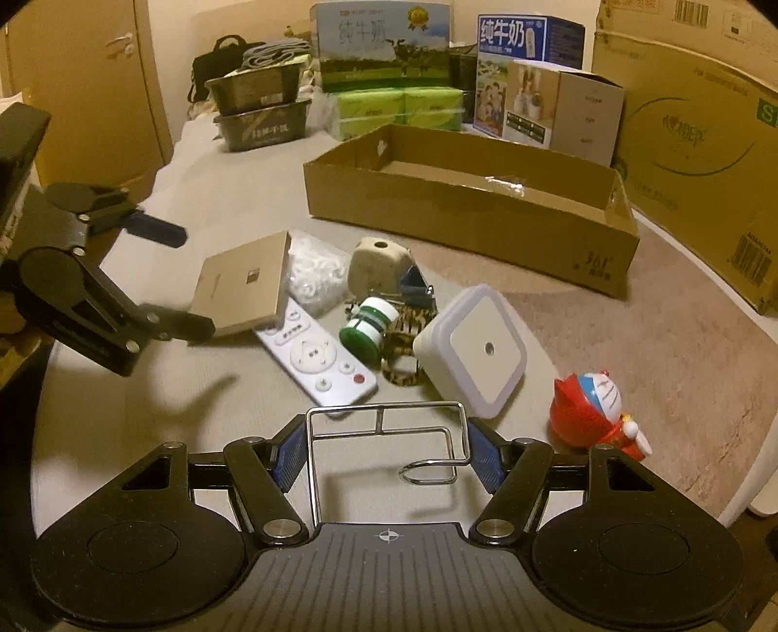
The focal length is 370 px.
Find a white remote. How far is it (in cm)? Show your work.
Location: (311, 356)
Opposite edges: (294, 379), (335, 338)
Apparent span = √((335 - 294)² + (379 - 338)²) = 58 px
Physical span ≈ 4.0 cm
Depth = focal length · physical span / apparent span = 370 · 4.0 / 58 = 25.5 cm
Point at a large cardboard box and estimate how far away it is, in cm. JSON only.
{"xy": [555, 214], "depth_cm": 27.0}
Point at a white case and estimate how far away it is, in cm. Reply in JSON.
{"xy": [471, 352], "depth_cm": 19.6}
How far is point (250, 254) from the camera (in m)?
0.281
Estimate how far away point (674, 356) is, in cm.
24.2
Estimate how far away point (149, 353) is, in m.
0.252
